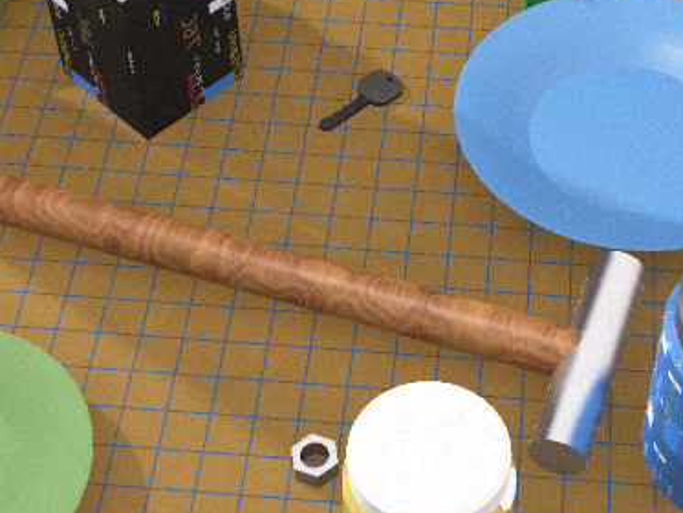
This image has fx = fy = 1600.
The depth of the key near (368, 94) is 855 millimeters.
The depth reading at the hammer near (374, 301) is 744 millimeters.
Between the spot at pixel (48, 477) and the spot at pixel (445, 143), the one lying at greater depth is the spot at pixel (445, 143).
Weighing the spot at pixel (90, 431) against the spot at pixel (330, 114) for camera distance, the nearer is the spot at pixel (90, 431).
